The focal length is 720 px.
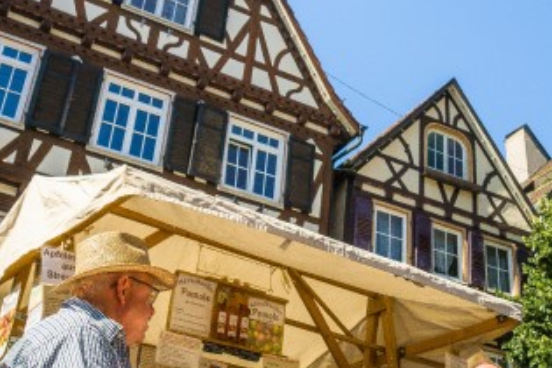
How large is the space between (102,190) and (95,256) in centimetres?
235

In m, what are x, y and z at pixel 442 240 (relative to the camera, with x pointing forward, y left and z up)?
(17.90, -4.19, -1.44)

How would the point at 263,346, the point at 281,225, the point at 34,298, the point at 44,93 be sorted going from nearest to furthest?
the point at 34,298, the point at 281,225, the point at 263,346, the point at 44,93

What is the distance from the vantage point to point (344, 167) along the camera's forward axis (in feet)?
56.4

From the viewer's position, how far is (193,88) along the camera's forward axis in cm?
1508

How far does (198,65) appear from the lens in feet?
49.8

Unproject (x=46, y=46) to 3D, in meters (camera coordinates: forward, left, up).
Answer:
(13.96, 4.17, 2.55)

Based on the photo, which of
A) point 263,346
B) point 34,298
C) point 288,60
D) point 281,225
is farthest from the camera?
point 288,60

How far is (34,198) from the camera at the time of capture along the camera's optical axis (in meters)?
5.19

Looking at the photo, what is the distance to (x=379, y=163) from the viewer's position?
17.7 metres

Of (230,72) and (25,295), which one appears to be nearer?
(25,295)

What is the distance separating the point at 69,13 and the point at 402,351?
33.2ft

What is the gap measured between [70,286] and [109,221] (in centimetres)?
347

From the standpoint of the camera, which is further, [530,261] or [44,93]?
[530,261]

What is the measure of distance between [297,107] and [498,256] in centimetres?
697

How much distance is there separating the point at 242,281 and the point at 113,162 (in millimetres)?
6897

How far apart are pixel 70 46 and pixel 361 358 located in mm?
9288

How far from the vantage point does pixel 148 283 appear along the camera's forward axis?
2471mm

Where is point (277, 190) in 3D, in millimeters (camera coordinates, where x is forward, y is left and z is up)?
(15084, -67, -121)

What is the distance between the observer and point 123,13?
49.1ft

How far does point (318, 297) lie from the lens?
705cm

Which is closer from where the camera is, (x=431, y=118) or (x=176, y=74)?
(x=176, y=74)

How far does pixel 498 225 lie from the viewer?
1869 centimetres
